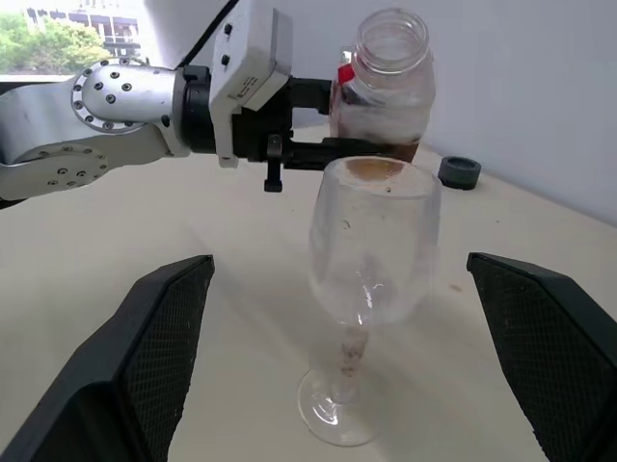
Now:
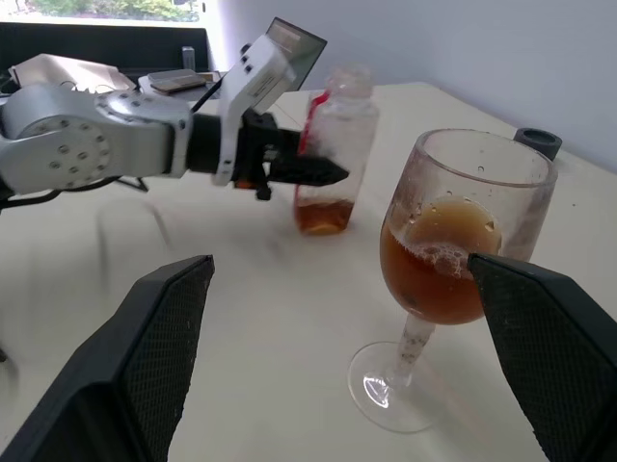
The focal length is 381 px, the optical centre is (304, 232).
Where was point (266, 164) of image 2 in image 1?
moved
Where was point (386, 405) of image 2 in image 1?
[334, 422]
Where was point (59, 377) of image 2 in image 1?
on the gripper
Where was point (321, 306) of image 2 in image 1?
[268, 335]
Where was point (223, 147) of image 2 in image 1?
moved
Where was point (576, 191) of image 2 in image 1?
[498, 209]
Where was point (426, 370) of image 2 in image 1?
[370, 384]
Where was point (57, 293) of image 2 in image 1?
out of view
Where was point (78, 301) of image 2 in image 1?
[18, 354]
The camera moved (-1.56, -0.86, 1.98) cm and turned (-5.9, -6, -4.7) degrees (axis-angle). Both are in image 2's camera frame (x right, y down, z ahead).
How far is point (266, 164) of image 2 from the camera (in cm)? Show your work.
Same point in image 1: it moved, so can't triangulate
Estimated depth ≈ 32.9 cm
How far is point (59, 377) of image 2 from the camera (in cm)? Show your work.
Same point in image 1: it moves with the camera, so can't triangulate
Estimated depth ≈ 5.6 cm
